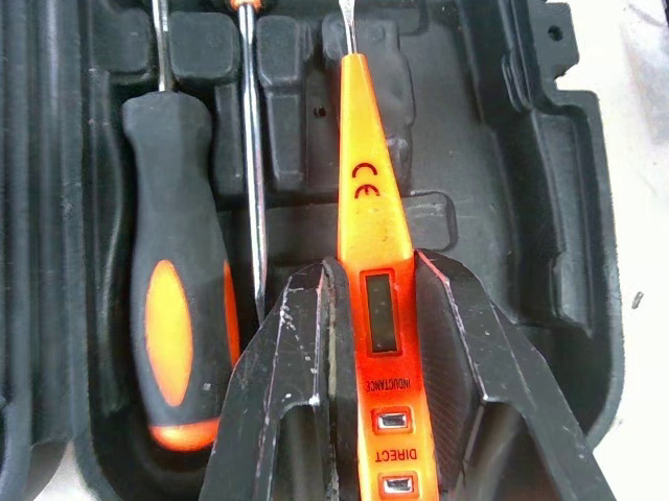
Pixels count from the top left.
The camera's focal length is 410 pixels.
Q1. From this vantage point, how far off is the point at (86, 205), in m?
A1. 0.097 m or so.

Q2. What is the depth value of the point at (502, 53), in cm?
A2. It's about 12.4 cm away.

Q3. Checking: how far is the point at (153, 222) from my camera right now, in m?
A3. It's roughly 0.099 m from the lens.

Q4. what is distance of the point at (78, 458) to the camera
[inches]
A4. I'd estimate 3.5 in.

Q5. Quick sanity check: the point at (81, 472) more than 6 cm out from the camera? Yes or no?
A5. Yes

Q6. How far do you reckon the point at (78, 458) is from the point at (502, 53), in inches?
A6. I get 6.1 in.

